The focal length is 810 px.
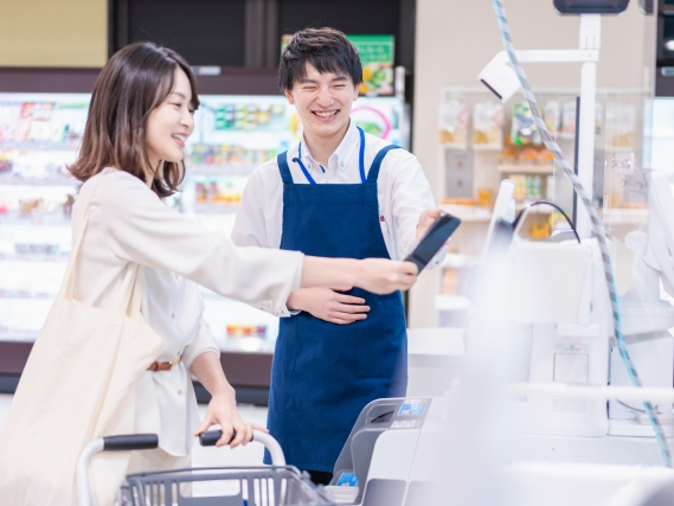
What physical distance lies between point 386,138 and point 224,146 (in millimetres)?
1035

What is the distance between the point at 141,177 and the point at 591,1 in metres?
0.93

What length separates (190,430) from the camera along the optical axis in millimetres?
1558

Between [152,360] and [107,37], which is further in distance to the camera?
[107,37]

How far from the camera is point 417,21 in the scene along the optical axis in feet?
17.2

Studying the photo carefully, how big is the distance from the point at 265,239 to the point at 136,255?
0.95 metres

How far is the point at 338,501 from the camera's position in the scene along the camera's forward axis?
149 centimetres

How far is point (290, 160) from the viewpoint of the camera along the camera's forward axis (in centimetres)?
228

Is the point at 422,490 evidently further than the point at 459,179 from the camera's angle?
No

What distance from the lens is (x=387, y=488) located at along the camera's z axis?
1436 mm

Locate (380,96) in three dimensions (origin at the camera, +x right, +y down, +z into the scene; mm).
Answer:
(264, -941, 4880)

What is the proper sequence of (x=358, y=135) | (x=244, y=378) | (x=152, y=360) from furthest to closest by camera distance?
(x=244, y=378) → (x=358, y=135) → (x=152, y=360)

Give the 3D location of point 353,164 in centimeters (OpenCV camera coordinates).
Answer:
(5, -25, 225)

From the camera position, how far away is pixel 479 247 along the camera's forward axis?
5188 mm

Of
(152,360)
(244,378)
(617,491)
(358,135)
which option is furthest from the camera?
(244,378)

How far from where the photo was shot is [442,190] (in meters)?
5.15

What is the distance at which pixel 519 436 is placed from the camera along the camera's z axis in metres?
1.48

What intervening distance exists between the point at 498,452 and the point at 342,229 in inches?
44.6

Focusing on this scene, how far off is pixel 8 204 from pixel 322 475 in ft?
12.7

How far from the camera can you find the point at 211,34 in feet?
18.2

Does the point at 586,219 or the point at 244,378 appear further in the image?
the point at 244,378

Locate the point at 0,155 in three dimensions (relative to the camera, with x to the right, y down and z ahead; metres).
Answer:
(-2.19, -0.63, 5.31)

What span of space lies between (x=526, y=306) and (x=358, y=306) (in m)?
0.93
